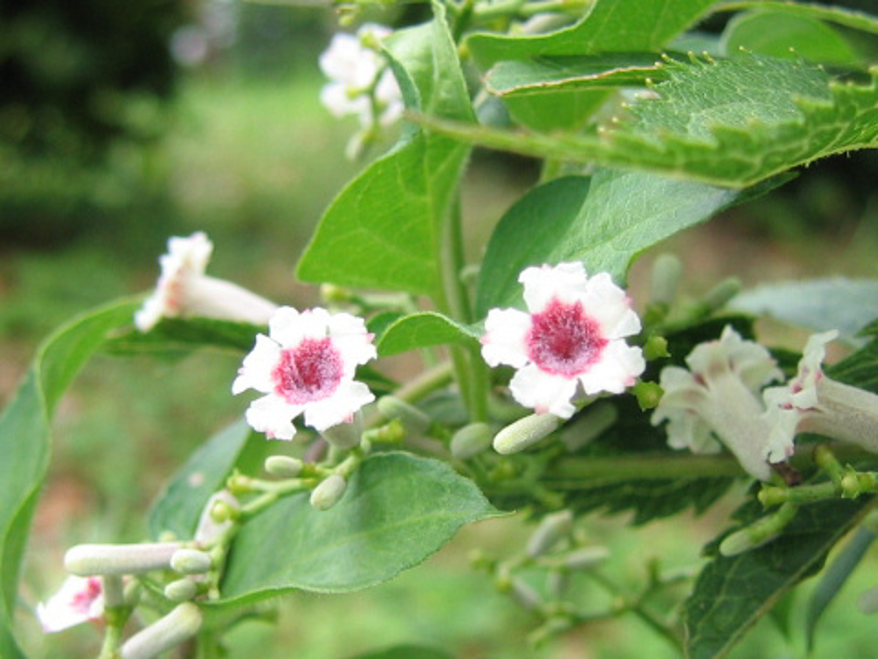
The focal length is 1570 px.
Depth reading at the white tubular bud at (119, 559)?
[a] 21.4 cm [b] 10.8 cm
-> [b]
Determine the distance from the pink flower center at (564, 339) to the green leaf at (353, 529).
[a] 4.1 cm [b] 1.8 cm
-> [b]
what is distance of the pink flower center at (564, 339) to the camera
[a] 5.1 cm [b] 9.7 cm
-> [b]
